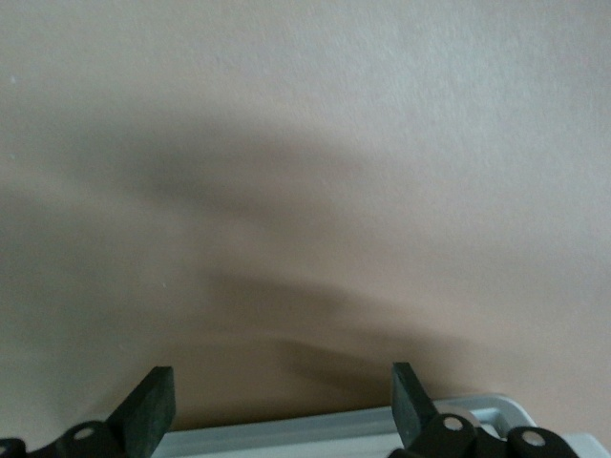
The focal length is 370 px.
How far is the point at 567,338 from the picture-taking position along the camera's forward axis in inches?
7.98

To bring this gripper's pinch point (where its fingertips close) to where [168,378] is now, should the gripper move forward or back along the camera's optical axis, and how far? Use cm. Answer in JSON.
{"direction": "back", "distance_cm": 1.9}

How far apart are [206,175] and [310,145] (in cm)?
5.3

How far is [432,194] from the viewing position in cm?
18.0

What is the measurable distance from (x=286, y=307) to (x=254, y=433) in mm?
83

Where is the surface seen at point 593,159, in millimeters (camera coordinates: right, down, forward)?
(134, -34, 172)

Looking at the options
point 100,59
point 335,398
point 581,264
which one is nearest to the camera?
point 100,59

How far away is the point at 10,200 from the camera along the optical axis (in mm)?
189

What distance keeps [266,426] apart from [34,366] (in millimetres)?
145

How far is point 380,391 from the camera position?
0.220m

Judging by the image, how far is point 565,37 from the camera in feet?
0.514

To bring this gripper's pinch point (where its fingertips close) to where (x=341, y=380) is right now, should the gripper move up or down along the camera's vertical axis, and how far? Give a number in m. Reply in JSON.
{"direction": "down", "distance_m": 0.025}

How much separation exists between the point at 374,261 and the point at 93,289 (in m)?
0.155

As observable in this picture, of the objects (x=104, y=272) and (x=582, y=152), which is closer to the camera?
(x=582, y=152)

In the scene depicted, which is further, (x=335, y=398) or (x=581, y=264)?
(x=335, y=398)

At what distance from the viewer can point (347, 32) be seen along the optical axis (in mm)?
159

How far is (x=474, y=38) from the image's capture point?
15.8 centimetres

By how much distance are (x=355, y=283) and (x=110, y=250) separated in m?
0.132

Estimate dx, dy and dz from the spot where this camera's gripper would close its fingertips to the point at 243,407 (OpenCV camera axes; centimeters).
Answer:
(-3.0, 4.6, 6.4)

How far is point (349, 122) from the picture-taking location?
0.560ft

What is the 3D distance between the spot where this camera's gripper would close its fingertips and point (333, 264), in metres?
0.059

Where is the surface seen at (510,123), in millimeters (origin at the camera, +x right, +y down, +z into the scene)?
(93, -50, 169)

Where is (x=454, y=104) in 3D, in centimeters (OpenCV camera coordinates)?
(6.6, -5.8, 16.7)

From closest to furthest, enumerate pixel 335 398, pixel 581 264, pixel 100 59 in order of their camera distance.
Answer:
pixel 100 59, pixel 581 264, pixel 335 398

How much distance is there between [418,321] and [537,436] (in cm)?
10.9

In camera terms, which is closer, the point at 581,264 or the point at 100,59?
the point at 100,59

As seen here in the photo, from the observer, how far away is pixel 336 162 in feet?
0.580
